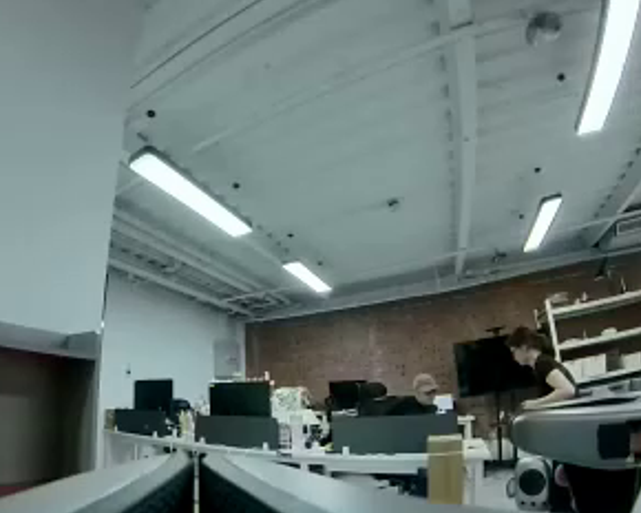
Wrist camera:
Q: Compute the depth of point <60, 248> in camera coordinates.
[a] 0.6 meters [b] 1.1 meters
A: a
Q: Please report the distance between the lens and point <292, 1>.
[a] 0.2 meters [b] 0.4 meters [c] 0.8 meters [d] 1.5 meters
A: d
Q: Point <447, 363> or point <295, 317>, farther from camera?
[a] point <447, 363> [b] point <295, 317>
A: b
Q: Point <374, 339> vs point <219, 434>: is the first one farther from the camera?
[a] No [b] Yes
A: b
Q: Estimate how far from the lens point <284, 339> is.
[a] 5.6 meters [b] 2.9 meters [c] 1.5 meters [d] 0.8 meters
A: a
